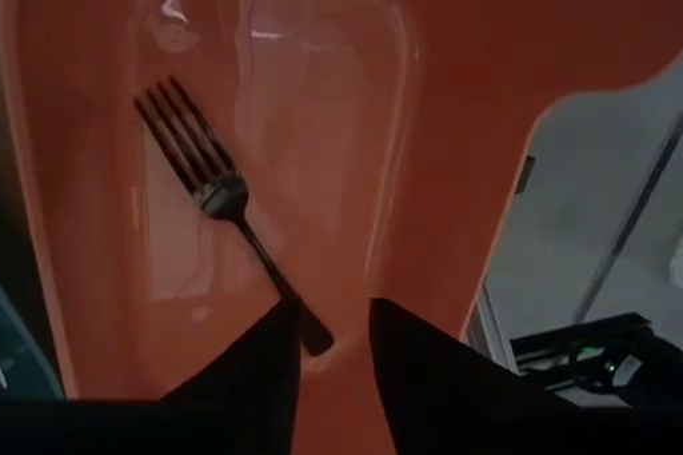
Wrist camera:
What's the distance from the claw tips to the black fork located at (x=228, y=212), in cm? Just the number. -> 14.0
